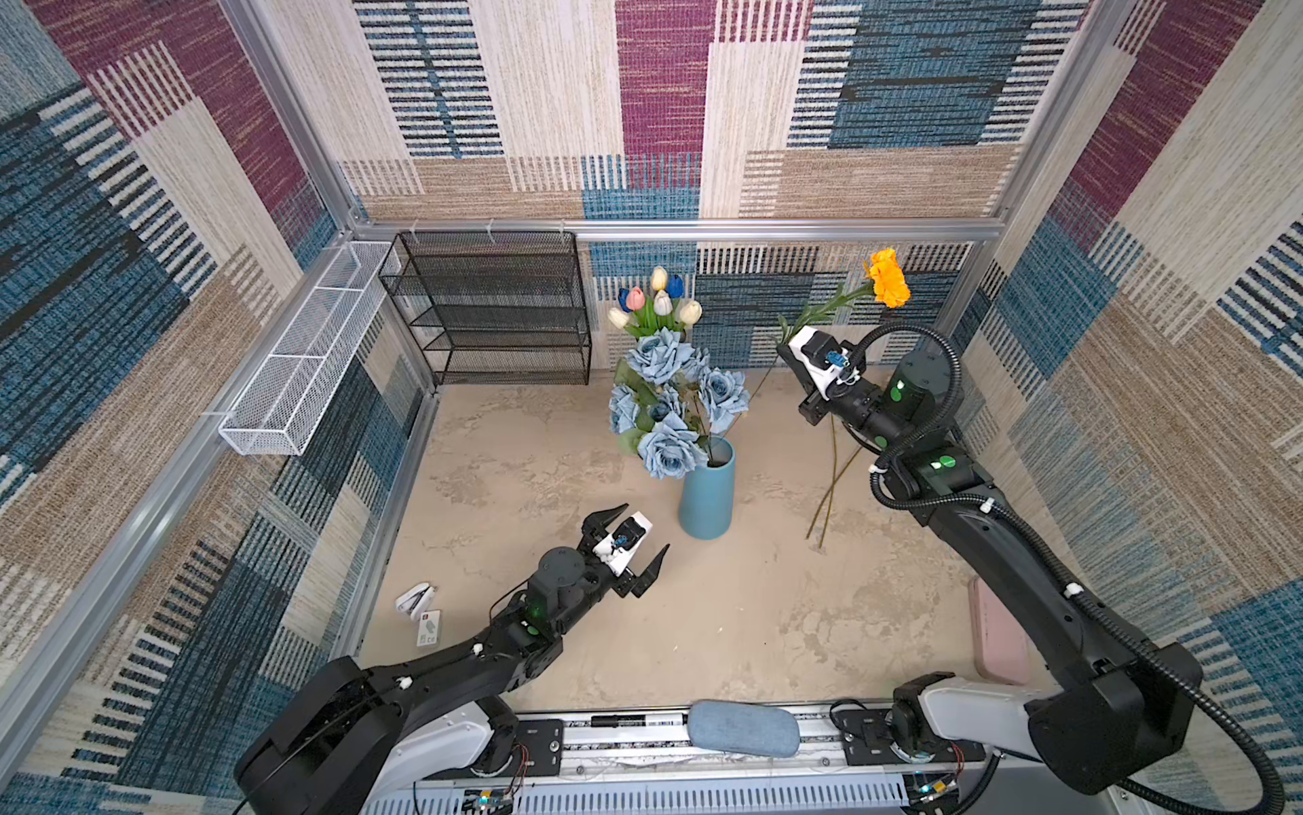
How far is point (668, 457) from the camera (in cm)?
67.8
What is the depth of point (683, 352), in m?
0.707
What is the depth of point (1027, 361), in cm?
93.8
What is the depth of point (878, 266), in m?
0.602
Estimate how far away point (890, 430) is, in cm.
58.9
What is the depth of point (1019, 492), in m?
0.963
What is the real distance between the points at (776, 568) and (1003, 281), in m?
0.707
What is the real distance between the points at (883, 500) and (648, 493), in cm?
53.8
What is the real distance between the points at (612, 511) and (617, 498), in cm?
26.3
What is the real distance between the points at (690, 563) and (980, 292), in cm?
82.0
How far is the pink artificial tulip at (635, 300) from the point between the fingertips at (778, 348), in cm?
33.3
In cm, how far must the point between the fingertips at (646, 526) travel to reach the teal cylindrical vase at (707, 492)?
11.9
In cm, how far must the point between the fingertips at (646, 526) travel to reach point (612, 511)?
6.5
